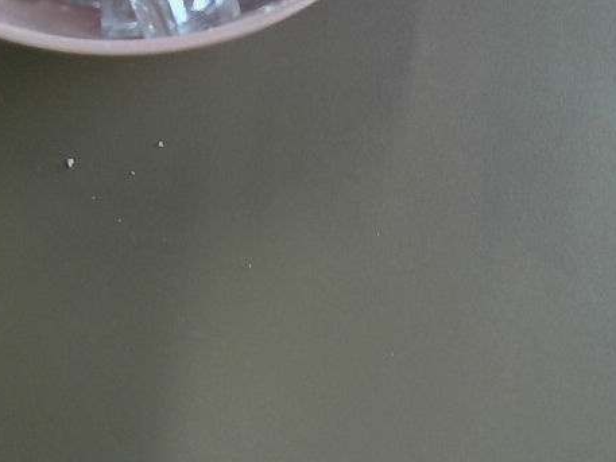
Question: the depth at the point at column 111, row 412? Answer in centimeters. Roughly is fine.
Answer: 27 cm

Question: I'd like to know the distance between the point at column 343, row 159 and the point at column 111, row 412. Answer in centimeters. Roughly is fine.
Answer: 14 cm

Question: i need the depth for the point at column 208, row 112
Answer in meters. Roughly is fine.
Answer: 0.25 m

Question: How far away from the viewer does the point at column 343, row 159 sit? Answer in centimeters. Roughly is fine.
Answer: 26 cm

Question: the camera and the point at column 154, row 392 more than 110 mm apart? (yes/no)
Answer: yes

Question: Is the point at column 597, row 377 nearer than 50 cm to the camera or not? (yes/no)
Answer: yes

